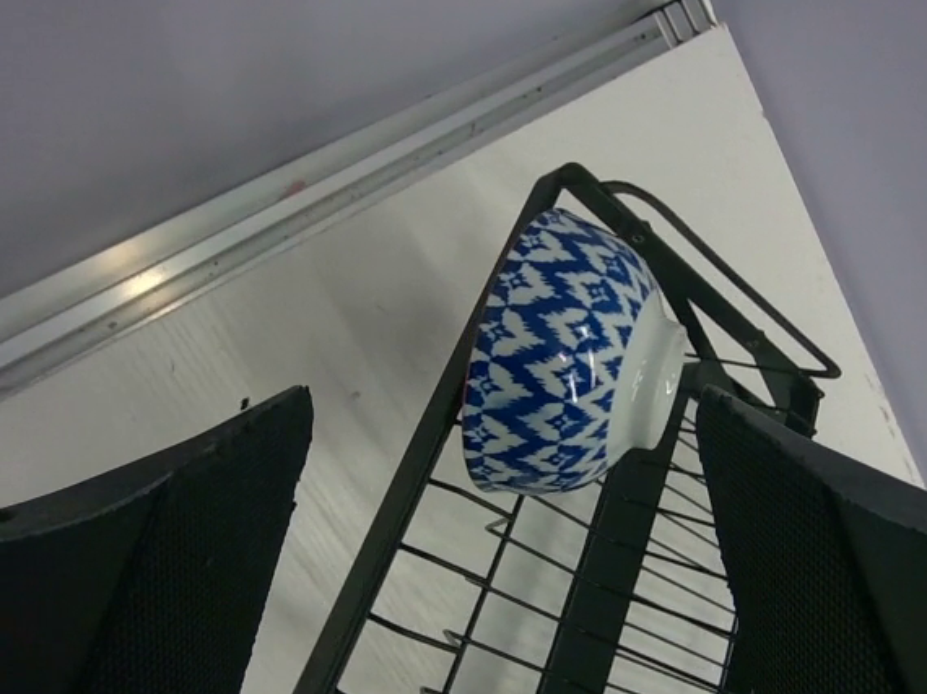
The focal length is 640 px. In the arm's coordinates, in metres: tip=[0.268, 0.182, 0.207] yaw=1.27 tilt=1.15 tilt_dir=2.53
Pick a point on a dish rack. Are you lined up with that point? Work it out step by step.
Dish rack: at (641, 628)
Spot straight below the gripper: (274, 443)
Error right in the image ~ 0.230 m
Error up in the image ~ -0.112 m
Image right, in the arm's axes = (cos(yaw), sin(yaw)) = (cos(1.27), sin(1.27)) = (0.296, 0.955)
Image up, in the arm's axes = (-sin(yaw), cos(yaw)) = (-0.955, 0.296)
Move = error right * image right + error up * image up = 0.230 * (0.296, 0.955) + (-0.112) * (-0.955, 0.296) = (0.175, 0.186) m
Goal = tip + move = (0.268, 0.182) + (0.175, 0.186) = (0.443, 0.368) m
Length of the move = sqrt(0.175**2 + 0.186**2) = 0.255 m
Lined up (within 0.02 m)? 0.255 >= 0.02, so no
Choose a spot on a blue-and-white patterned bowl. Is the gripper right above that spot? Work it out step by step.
Blue-and-white patterned bowl: at (576, 360)
Spot straight below the gripper: (274, 443)
Error right in the image ~ 0.048 m
Error up in the image ~ 0.024 m
Image right, in the arm's axes = (cos(yaw), sin(yaw)) = (cos(1.27), sin(1.27)) = (0.296, 0.955)
Image up, in the arm's axes = (-sin(yaw), cos(yaw)) = (-0.955, 0.296)
Move = error right * image right + error up * image up = 0.048 * (0.296, 0.955) + 0.024 * (-0.955, 0.296) = (-0.009, 0.053) m
Goal = tip + move = (0.268, 0.182) + (-0.009, 0.053) = (0.259, 0.235) m
Length of the move = sqrt((-0.009)**2 + 0.053**2) = 0.054 m
Lined up (within 0.02 m)? 0.054 >= 0.02, so no
